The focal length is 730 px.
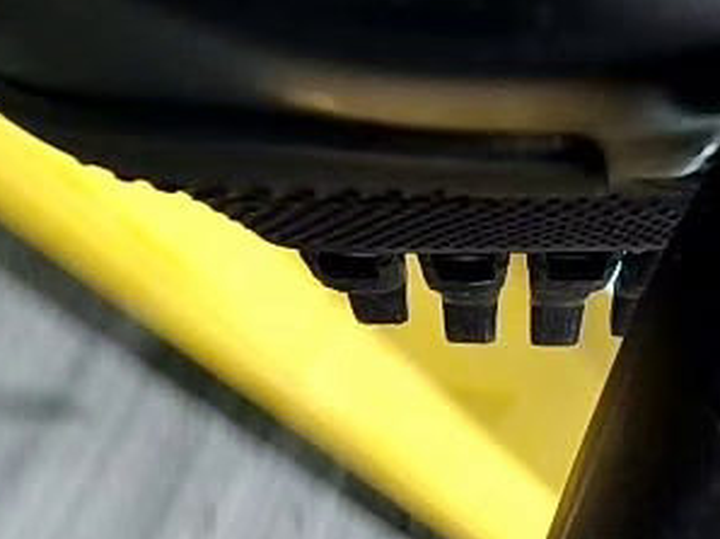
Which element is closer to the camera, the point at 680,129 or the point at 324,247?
the point at 680,129

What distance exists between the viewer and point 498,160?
0.065 metres

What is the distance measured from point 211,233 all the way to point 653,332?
52.6 cm

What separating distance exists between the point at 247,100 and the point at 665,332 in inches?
1.50

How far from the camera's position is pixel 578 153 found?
0.203 feet

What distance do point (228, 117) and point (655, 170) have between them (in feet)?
0.118

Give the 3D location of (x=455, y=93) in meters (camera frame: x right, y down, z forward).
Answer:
(0.007, -0.013, 0.057)

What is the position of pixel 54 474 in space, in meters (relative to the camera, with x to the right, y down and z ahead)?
(-0.257, 0.179, 0.671)

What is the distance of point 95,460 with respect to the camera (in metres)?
0.694

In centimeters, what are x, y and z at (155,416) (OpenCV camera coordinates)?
(-19.1, 14.5, 73.9)

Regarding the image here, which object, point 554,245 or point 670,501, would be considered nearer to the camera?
point 670,501

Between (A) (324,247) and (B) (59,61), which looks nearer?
(B) (59,61)

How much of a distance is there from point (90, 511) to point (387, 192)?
68.2 centimetres

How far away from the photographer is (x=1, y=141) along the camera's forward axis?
51.0 cm

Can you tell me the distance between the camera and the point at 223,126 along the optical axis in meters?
0.068

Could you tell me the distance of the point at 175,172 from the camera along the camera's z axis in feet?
0.250

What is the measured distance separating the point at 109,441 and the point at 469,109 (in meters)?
0.709

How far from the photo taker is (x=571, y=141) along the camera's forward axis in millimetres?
60

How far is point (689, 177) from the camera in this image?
0.061 metres

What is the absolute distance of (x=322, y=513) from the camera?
81.9cm
